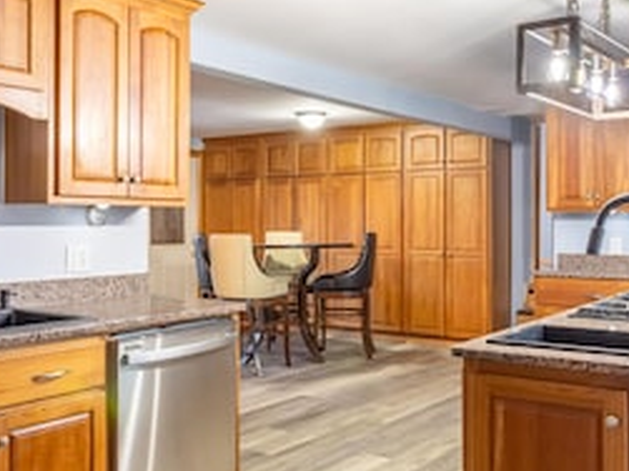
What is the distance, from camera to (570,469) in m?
1.99

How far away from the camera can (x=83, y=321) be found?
8.83ft

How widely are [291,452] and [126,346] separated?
172 cm

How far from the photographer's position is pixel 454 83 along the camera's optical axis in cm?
561

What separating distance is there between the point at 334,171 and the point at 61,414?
6219mm

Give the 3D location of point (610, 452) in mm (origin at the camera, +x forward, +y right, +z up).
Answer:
(1925, 725, -533)

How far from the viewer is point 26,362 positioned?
248 centimetres

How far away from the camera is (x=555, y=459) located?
2.01 m

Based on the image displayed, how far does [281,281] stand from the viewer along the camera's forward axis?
6864 millimetres

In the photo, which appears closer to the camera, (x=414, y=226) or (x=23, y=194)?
(x=23, y=194)

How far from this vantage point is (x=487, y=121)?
714cm

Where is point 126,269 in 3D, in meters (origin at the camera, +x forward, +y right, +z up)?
(3.57, -0.83, -0.16)

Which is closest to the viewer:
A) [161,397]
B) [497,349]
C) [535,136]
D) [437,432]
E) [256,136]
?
[497,349]

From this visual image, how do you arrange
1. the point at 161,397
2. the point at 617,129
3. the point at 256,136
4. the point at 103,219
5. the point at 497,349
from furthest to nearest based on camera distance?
the point at 256,136
the point at 617,129
the point at 103,219
the point at 161,397
the point at 497,349

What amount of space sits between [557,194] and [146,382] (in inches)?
147

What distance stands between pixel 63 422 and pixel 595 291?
12.1 ft

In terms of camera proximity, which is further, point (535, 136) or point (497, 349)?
point (535, 136)

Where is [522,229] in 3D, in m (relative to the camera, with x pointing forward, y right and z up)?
(7.94, 2.08, 0.05)

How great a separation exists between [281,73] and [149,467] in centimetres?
253

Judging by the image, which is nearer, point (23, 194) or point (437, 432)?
point (23, 194)

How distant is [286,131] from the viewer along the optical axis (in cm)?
878

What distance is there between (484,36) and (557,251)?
2.25 metres

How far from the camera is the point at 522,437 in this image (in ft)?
6.78
